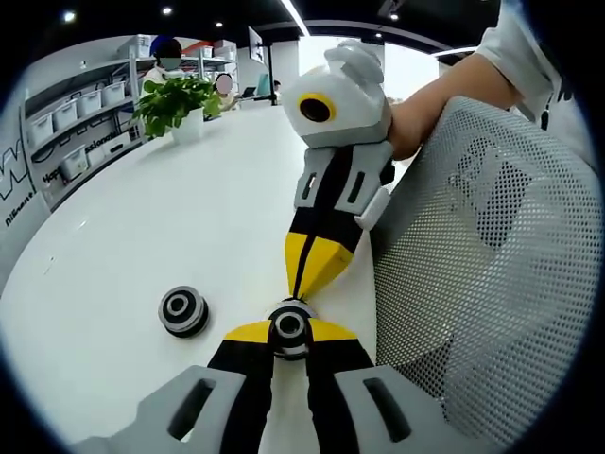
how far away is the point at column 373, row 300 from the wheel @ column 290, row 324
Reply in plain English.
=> The vector from the wheel @ column 290, row 324 to the point at column 373, row 300 has a length of 7.4 cm.
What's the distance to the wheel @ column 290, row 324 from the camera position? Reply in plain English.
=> The camera sees the wheel @ column 290, row 324 at a depth of 12.7 cm.
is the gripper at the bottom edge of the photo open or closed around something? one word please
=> closed
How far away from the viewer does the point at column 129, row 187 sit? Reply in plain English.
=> From where the picture was taken, the point at column 129, row 187 is about 36.5 cm away.
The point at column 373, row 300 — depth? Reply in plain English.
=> From the viewpoint of this photo, the point at column 373, row 300 is 15.3 cm away.
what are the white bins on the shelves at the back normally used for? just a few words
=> storing and organizing things
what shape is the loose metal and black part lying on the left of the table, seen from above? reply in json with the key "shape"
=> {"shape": "round"}
